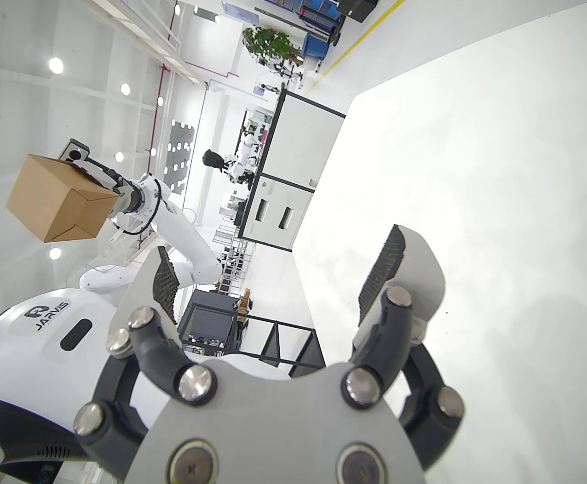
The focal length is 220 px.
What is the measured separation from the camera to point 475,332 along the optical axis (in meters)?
0.213

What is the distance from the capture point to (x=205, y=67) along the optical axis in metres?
5.193

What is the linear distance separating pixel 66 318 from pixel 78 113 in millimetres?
5407

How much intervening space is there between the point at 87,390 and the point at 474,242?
56.8cm

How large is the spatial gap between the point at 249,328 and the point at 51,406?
4.585 m

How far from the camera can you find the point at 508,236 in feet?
0.681

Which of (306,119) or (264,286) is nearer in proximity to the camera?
(306,119)

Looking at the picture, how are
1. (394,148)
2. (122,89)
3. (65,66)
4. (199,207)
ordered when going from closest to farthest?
(394,148)
(65,66)
(122,89)
(199,207)

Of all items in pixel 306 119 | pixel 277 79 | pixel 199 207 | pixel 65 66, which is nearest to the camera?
pixel 306 119

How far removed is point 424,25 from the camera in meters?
1.493

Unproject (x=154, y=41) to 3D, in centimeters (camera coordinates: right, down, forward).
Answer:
(-286.6, -413.9, 403.1)

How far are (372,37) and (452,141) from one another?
3.067m

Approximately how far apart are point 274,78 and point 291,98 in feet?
18.312

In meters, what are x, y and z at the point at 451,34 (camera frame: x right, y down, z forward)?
(0.965, -1.259, 1.220)

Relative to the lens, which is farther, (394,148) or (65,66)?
(65,66)

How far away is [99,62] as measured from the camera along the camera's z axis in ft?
11.840

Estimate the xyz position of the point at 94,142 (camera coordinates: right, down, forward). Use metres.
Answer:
(-4.058, -2.021, 4.069)

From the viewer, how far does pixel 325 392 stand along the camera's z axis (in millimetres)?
57

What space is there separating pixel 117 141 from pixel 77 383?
6.180 meters

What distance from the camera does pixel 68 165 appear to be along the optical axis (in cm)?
28.6

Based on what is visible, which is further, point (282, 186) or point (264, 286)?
point (264, 286)

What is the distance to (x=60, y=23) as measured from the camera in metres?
2.673

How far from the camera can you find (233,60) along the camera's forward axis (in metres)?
5.127
